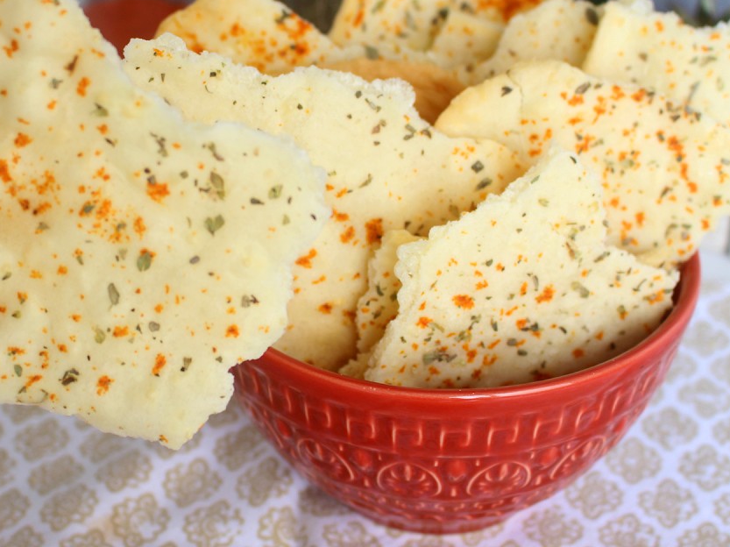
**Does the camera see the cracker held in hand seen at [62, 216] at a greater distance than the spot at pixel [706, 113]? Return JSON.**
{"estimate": false}

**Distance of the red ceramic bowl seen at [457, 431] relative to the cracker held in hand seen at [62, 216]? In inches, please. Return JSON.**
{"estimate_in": 4.8}

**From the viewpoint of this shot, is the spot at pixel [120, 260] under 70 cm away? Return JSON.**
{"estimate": true}

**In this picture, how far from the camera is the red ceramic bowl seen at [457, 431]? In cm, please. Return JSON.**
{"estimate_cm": 39.7}

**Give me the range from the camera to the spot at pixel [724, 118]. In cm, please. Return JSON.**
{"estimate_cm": 43.6}

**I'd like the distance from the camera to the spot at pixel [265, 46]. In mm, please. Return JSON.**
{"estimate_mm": 438}

